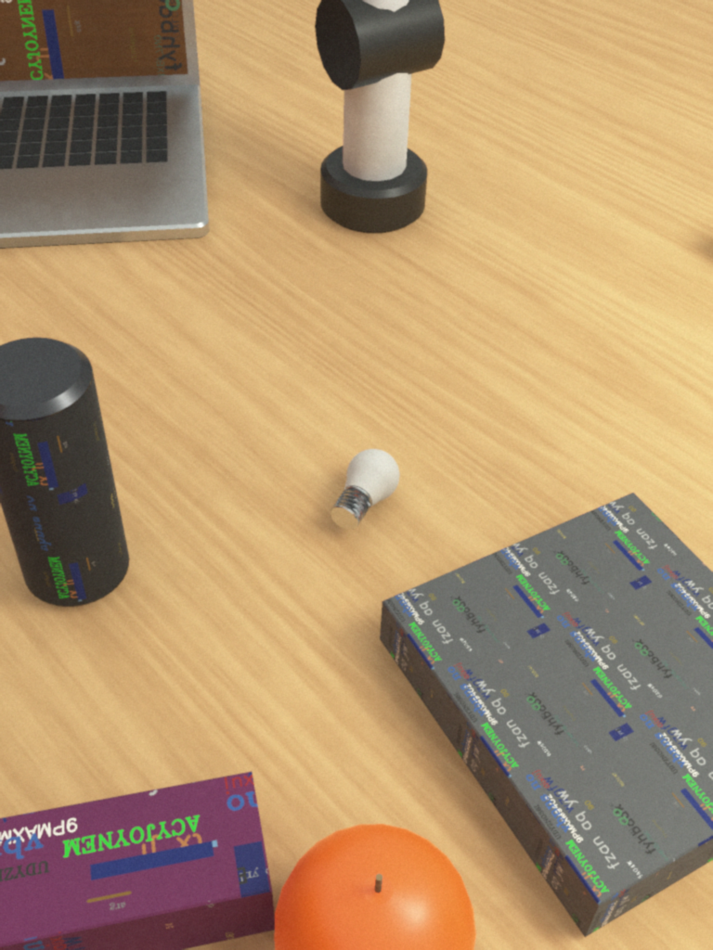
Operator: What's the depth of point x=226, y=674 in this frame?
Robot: Approx. 51.7 cm.
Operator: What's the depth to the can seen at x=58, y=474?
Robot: Approx. 47.4 cm.
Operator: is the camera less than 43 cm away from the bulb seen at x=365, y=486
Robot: No.
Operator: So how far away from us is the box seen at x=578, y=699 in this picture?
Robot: Approx. 47.5 cm.
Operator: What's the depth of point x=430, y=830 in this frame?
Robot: Approx. 46.5 cm.
